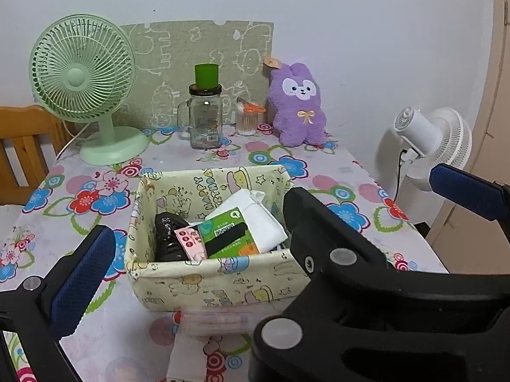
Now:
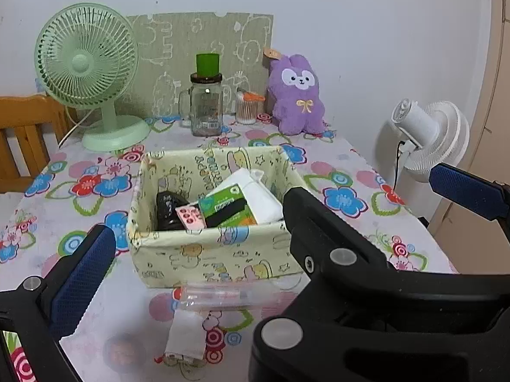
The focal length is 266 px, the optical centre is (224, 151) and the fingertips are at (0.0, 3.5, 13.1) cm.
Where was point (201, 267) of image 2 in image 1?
[201, 294]
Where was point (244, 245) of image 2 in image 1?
[244, 274]
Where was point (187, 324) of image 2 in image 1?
[187, 349]
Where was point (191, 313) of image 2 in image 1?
[191, 338]
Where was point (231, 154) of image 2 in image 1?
[231, 174]
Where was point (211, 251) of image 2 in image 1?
[211, 279]
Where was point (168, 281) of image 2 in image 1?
[168, 306]
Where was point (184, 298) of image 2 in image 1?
[185, 323]
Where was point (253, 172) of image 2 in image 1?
[253, 193]
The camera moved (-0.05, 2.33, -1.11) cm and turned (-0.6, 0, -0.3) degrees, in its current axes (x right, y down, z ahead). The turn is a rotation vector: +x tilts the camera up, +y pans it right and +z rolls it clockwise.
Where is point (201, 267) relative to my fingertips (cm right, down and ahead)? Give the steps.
Match in image 1: (201, 294)
Lens distortion: too large to triangulate
Depth by eye: about 25.9 cm
Right of the camera: about -2.4 cm
Down from the camera: about 12.1 cm
Offset = (right, down, depth) - fingertips = (-2.4, 12.1, 25.9) - (0.0, 3.5, 13.1) = (-2.4, 8.6, 12.8) cm
Would the fingertips close on that exact spot? no
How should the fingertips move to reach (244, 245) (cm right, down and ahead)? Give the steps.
Match in image 1: (244, 274)
Lens distortion: too large to triangulate
Depth by eye: about 25.1 cm
Right of the camera: about 2.0 cm
Down from the camera: about 9.3 cm
Offset = (right, down, depth) - fingertips = (2.0, 9.3, 25.1) - (0.0, 3.5, 13.1) = (2.0, 5.8, 12.0) cm
Would the fingertips close on that exact spot? no
